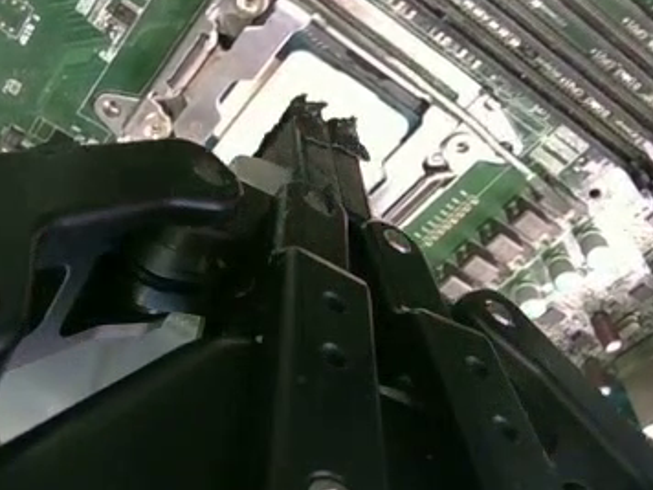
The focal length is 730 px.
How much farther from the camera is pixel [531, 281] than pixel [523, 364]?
124 mm
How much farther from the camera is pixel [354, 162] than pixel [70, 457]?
83 mm
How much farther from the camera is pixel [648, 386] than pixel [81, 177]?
149 mm
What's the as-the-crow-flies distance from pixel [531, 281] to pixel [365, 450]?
172 mm
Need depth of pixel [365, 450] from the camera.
73 mm
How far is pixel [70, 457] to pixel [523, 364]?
69 mm
